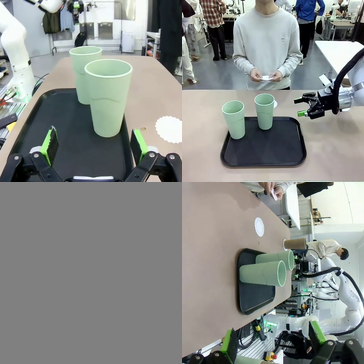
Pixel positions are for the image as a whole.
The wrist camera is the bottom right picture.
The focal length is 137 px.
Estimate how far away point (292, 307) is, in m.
2.303
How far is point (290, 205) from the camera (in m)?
1.247
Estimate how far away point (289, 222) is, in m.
3.187
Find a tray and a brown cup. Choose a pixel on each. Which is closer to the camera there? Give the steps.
Tray: at (254, 292), depth ≈ 60.7 cm
Brown cup: at (295, 243), depth ≈ 97.2 cm
Comparison: 60.7 < 97.2
Answer: tray
